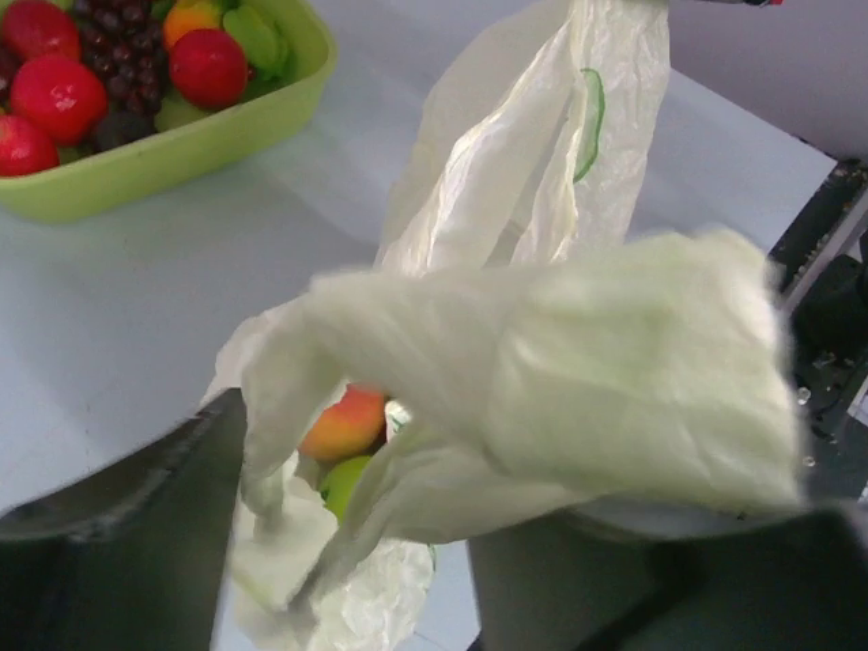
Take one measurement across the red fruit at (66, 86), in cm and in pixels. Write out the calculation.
Real size ≈ 7.0 cm
Endpoints: (38, 126), (82, 64)
Apparent size = √((82 − 38)² + (126 − 64)²) = 76 px
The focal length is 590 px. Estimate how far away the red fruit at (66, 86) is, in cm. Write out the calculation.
Depth = focal length × real size / apparent size = 590 × 7.0 / 76 = 54.3 cm
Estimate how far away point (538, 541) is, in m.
0.08
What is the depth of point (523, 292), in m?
0.08
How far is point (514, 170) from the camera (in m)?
0.25
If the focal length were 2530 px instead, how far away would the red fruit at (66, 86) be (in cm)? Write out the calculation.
Depth = focal length × real size / apparent size = 2530 × 7.0 / 76 = 233.0 cm
